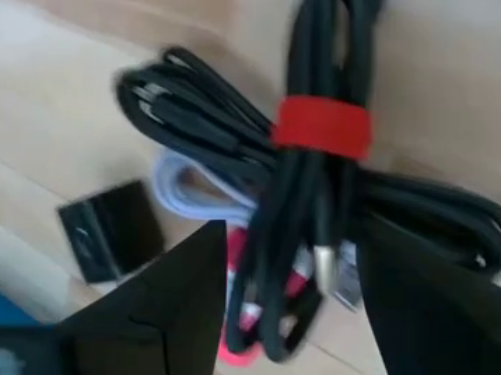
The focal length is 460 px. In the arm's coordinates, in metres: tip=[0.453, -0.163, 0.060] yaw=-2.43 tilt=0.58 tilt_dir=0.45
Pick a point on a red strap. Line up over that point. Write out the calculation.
Red strap: pixel (323, 123)
Where the gripper would land: (318, 225)
Gap right in the picture ≈ -0.001 m
Gap up in the picture ≈ 0.027 m
Picture right, in the arm's axes = (cos(yaw), sin(yaw)) = (cos(-2.43), sin(-2.43)) = (-0.757, -0.653)
Picture up, in the arm's axes = (-sin(yaw), cos(yaw)) = (0.653, -0.757)
Move = gap right × picture right + gap up × picture up = -0.001 × (-0.757, -0.653) + 0.027 × (0.653, -0.757) = (0.018, -0.020) m
New position = tip + move = (0.453, -0.163) + (0.018, -0.020) = (0.471, -0.183) m
Length of the move = √(0.018² + (-0.020)²) = 0.027 m
Lined up to begin with (within 0.02 m)? 0.027 ≥ 0.02, so no
